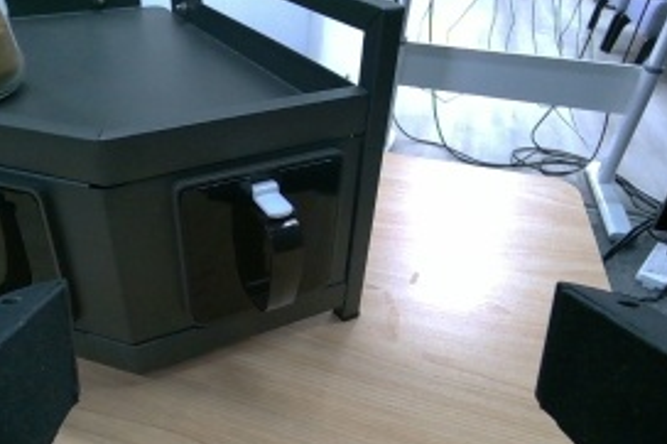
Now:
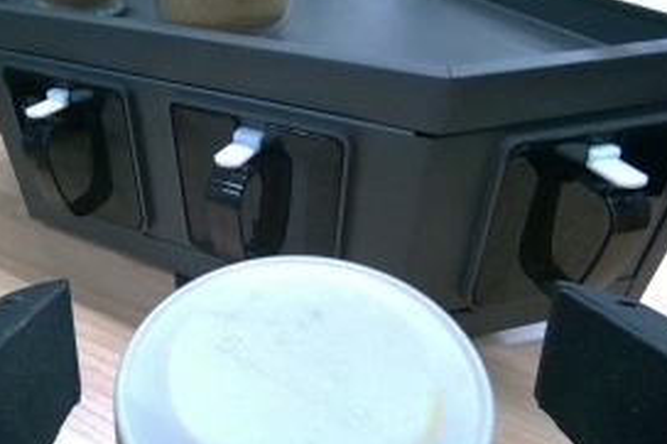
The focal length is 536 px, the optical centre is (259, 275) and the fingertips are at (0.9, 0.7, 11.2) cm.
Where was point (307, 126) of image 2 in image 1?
[6, 182]
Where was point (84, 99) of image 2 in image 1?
out of view
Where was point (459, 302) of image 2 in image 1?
[187, 321]
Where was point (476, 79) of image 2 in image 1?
[124, 140]
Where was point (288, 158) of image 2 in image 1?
[12, 208]
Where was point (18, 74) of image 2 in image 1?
out of view
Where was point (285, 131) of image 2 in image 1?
out of view
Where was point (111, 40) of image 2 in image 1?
out of view
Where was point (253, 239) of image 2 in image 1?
[5, 281]
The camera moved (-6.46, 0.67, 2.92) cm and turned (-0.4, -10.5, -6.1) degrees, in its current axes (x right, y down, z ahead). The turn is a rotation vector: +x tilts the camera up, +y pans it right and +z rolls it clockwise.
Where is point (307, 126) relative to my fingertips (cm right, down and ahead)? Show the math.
Same point in image 1: (6, 182)
Lens distortion: small
Corrected for the turn = (6, 182) rotated by (0.4, 10.5, 6.1) degrees = (128, 164)
Disparity in x = 128 - 307 = -179 px
Pixels from centre = 128 - 259 = -131 px
Depth = (focal length × move right - pixels from centre × move ahead) / disparity = (536 × (-6.46) - (-131) × 2.92) / (-179) = (-3462.56 - (-382.52)) / (-179) = -3080.04 / (-179) = 17.2 cm
Right of the camera = (x - centre x) × depth / focal length = (307 - 259) × 17.2 / 536 = 1.5 cm
Down from the camera = (y - centre y) × depth / focal length = (126 - 275) × 17.2 / 536 = -4.8 cm
From the fingertips = (right, down, depth) - fingertips = (1.5, -4.8, 17.2) - (0.9, 0.7, 11.2) = (0.6, -5.5, 6.0) cm
Would closing now pinch that exact spot? no
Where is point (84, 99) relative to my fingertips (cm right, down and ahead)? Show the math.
Same point in image 1: out of view, so can't triangulate
Estimated depth ≈ 22.1 cm
Right of the camera = (x - centre x) × depth / focal length = (84 - 259) × 22.1 / 536 = -7.2 cm
Down from the camera = (y - centre y) × depth / focal length = (99 - 275) × 22.1 / 536 = -7.3 cm
From the fingertips = (right, down, depth) - fingertips = (-7.2, -7.3, 22.1) - (0.9, 0.7, 11.2) = (-8.1, -8.0, 10.9) cm
Would closing now pinch that exact spot? no
